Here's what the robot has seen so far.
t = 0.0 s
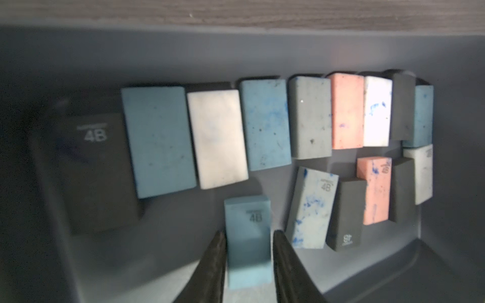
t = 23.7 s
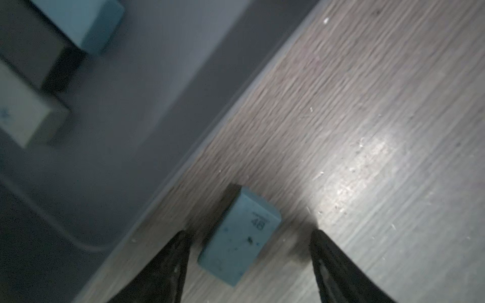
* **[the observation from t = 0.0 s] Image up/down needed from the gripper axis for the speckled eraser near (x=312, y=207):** up
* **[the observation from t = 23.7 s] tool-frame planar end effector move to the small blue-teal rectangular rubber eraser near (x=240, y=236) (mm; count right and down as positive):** [-3, -13]
